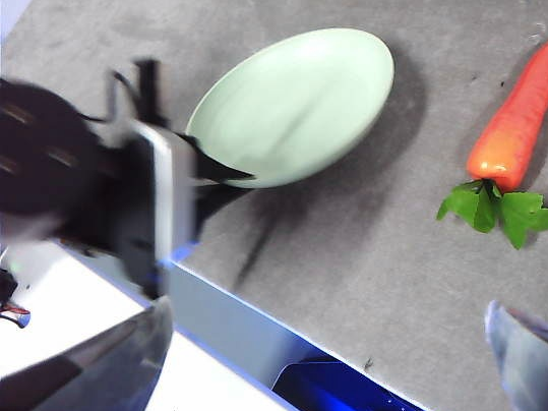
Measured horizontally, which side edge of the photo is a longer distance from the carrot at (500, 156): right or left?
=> Left.
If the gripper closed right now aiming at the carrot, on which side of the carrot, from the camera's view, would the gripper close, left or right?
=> Left.
